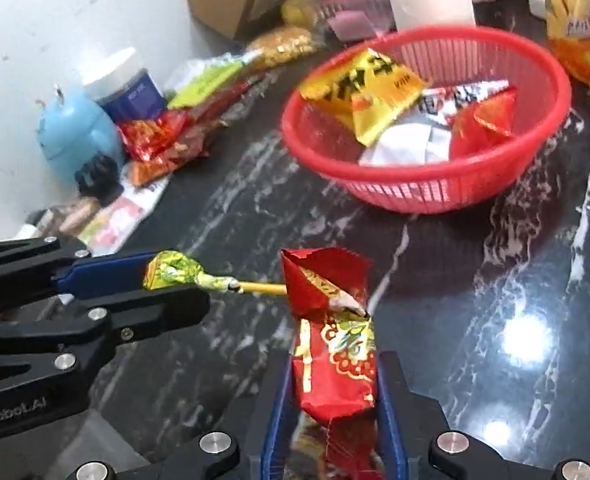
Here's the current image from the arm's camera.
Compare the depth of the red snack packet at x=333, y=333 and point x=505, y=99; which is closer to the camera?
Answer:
The red snack packet at x=333, y=333
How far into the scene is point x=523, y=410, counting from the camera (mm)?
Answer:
145 millimetres
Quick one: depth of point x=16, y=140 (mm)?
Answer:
388 millimetres
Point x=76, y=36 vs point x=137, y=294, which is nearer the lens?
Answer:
Point x=137, y=294
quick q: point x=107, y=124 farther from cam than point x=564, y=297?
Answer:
Yes
